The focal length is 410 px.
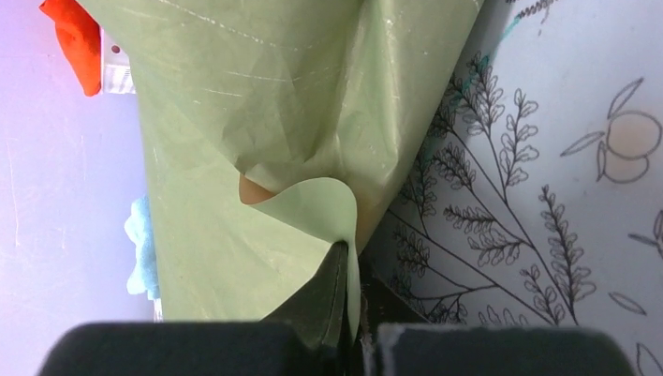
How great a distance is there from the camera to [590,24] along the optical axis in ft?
0.261

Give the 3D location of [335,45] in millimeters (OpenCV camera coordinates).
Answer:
(2, -46, 133)

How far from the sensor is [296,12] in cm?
12.5

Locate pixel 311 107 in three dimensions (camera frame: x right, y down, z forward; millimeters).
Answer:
(-7, -28, 144)

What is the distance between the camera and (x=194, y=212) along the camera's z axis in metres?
0.242

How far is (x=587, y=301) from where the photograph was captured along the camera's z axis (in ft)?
0.258

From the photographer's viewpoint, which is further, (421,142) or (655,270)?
(421,142)

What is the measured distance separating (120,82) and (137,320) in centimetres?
49.7

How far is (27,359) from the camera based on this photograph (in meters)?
0.762

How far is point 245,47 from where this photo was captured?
5.28 inches

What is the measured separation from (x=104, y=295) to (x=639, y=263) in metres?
0.906

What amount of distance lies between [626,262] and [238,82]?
0.121 meters

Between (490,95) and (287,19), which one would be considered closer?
(490,95)

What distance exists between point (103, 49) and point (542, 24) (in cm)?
49.1

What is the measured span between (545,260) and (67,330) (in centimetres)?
92.4

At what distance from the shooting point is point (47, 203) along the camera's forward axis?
2.377 feet

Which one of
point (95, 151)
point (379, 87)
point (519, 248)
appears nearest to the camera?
point (519, 248)

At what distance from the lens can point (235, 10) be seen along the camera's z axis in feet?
0.424

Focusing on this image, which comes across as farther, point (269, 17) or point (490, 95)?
point (269, 17)

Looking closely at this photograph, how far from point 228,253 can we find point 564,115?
0.184m

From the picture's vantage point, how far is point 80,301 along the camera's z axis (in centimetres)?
78.2

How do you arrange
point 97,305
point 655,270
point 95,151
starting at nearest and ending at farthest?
point 655,270, point 95,151, point 97,305

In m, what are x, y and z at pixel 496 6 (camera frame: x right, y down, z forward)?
(0.041, -0.045, 0.100)
